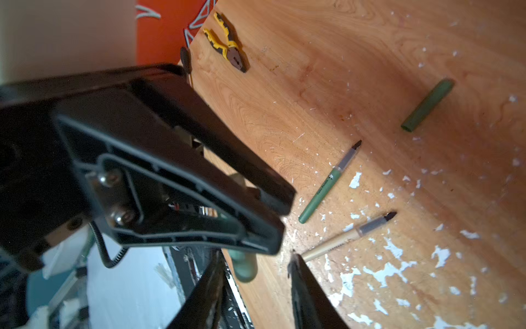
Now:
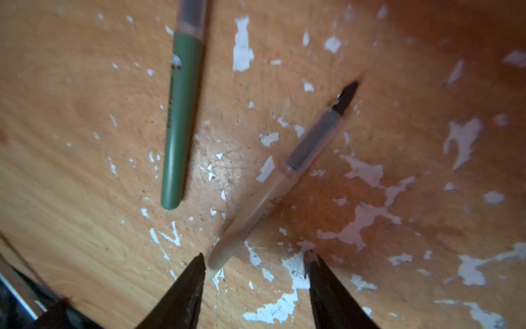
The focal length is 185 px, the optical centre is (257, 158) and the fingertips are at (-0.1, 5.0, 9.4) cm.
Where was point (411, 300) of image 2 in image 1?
out of view
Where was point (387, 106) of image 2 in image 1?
[408, 227]
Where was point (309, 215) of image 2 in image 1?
[362, 257]
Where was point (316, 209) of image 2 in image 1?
[366, 255]
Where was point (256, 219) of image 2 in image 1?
[335, 246]
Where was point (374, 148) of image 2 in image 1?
[399, 241]
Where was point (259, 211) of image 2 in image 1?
[338, 243]
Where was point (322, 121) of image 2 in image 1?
[378, 219]
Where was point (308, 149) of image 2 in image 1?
[370, 227]
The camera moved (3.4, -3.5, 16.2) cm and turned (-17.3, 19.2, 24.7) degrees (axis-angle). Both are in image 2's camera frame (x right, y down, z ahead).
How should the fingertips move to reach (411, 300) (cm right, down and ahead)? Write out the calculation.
Match in image 1: out of view, so can't triangulate
Depth: about 9.5 cm
Right of the camera: about 8.0 cm
Down from the camera: about 6.8 cm
Offset = (right, down, depth) - fingertips = (8.0, 6.8, 9.5) - (-0.1, 5.0, 9.4) = (8.1, 1.8, 0.1) cm
Between the fingers? no
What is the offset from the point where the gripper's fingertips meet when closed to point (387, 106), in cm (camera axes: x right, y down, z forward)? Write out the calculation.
Match in image 1: (408, 227)
Lens distortion: small
Corrected for the turn = (408, 227) rotated by (17.3, -19.2, -24.7) degrees = (325, 119)
Parallax in x = 325 - 387 = -62 px
Pixels from centre = 325 - 257 = 68 px
Depth = (focal length * move right - pixels from centre * move ahead) / parallax = (185 * 3.4 - 68 * 16.2) / (-62) = (629 - 1101.6) / (-62) = -472.6 / (-62) = 7.6 cm
Right of the camera = (x - centre x) * depth / focal length = (387 - 257) * 7.6 / 185 = 5.3 cm
Down from the camera = (y - centre y) * depth / focal length = (106 - 158) * 7.6 / 185 = -2.1 cm
Offset = (right, down, depth) - fingertips = (5.3, -2.1, 7.6) - (-0.1, 5.0, 9.4) = (5.4, -7.1, -1.8) cm
Between the fingers? no
